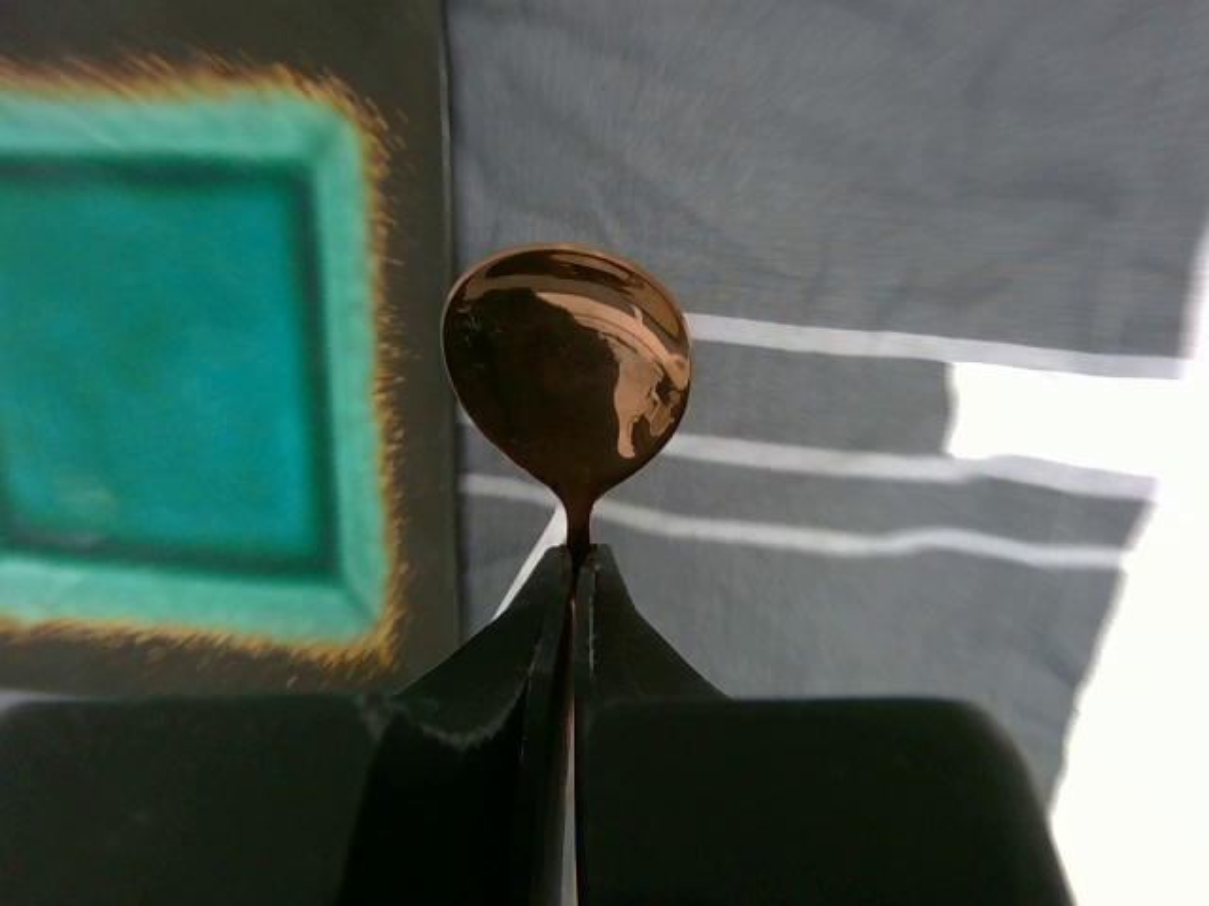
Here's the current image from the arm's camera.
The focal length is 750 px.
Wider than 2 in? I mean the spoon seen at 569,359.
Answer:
no
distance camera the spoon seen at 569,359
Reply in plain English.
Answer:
Relative to the camera, the spoon seen at 569,359 sits at a depth of 4.8 in.
